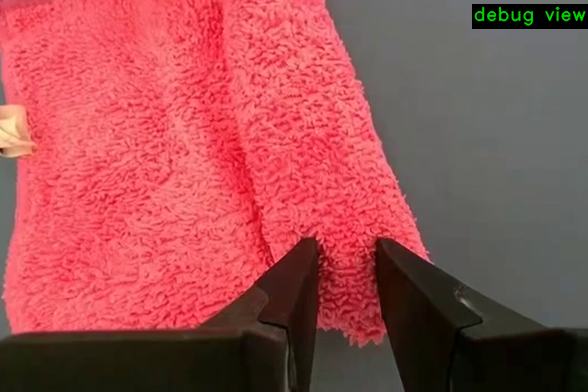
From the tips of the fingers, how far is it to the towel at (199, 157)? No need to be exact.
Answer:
6 cm
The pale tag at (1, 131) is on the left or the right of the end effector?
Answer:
Left
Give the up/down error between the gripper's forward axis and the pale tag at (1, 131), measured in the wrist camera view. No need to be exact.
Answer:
Up: 3 cm
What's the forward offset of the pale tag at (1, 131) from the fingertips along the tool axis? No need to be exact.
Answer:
4 cm
